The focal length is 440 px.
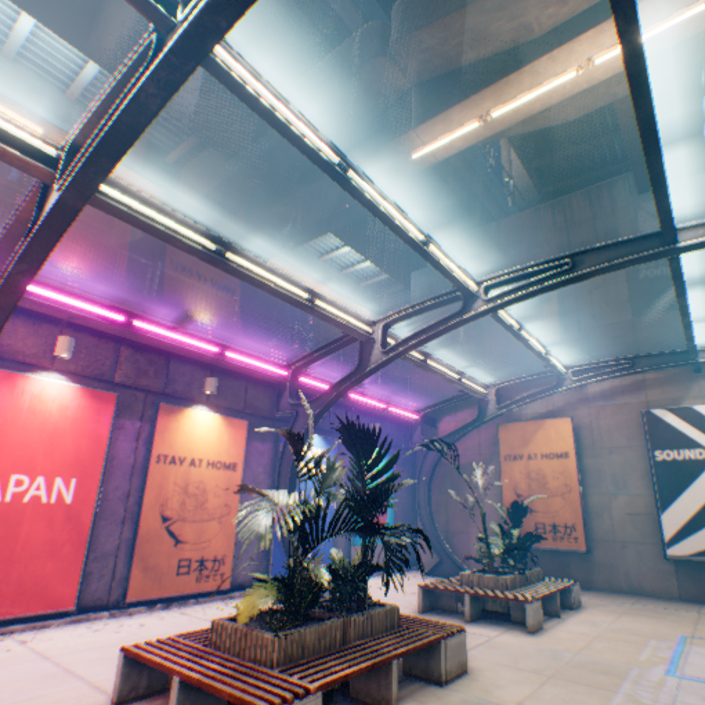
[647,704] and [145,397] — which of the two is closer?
[647,704]

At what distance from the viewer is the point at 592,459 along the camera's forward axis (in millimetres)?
15025

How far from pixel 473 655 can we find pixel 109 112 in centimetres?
951

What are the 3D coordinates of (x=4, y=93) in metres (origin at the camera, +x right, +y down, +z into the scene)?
(-10.47, -7.79, 14.01)

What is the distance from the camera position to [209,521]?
11091 mm

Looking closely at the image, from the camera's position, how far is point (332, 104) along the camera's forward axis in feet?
43.3

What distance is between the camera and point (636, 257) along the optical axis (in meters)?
7.80

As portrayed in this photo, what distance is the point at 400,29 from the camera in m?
11.8

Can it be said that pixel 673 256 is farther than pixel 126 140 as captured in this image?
Yes

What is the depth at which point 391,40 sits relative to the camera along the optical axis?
1208cm

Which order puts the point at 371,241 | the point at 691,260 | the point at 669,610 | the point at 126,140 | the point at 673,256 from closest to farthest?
the point at 126,140 → the point at 673,256 → the point at 669,610 → the point at 691,260 → the point at 371,241

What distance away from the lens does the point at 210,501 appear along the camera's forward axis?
11.2 meters

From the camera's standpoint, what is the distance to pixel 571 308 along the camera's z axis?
1702cm

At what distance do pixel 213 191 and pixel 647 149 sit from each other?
14.2 metres

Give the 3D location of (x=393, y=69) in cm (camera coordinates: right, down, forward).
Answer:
(116, -784, 1261)

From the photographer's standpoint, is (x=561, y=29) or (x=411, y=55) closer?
(x=561, y=29)

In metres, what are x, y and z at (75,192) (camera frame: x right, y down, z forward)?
(-3.38, -1.94, 5.60)

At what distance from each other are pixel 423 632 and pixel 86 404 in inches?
314

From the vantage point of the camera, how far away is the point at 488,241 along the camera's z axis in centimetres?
2034

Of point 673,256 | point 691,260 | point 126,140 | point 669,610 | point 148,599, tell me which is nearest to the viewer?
point 126,140

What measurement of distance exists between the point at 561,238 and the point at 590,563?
12.3 m

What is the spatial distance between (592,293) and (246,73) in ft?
50.8

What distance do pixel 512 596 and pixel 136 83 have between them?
34.4 feet
